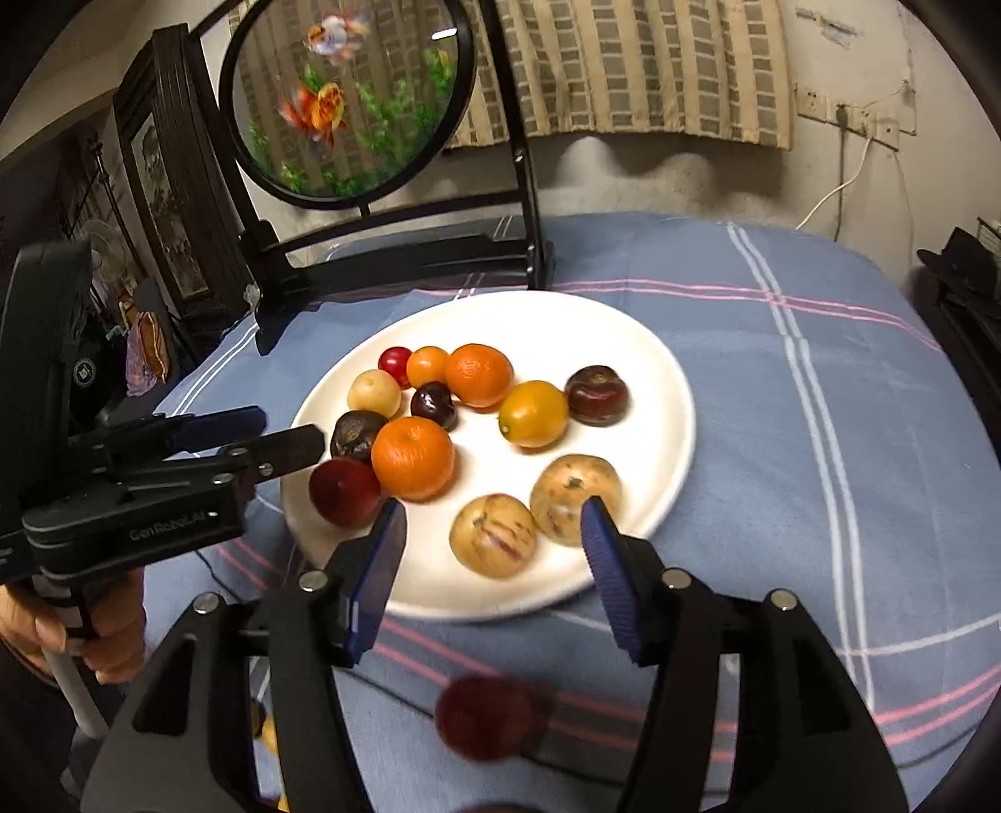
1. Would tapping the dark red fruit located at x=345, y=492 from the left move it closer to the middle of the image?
yes
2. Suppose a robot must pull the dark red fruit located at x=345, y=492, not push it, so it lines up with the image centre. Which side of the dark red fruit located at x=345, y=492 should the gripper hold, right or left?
right
